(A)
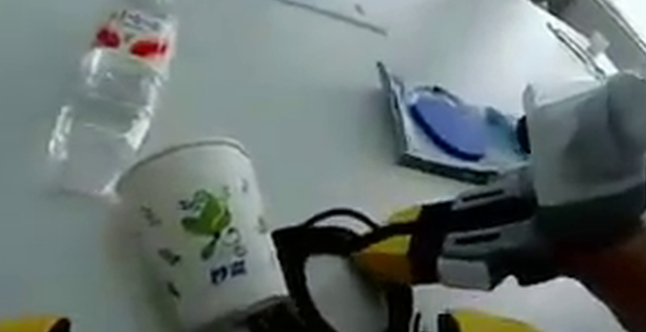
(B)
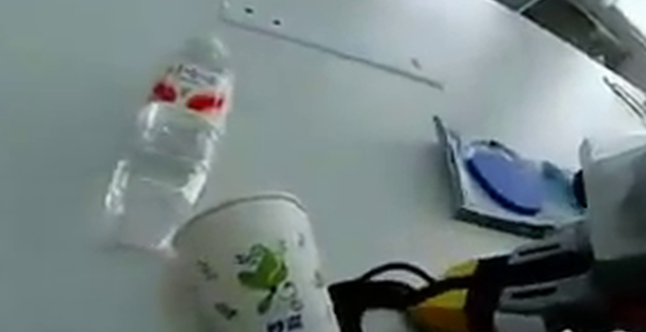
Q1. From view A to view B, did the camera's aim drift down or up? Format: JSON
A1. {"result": "up"}

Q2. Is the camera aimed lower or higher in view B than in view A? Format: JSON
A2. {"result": "higher"}

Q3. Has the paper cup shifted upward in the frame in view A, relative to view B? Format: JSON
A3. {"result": "yes"}

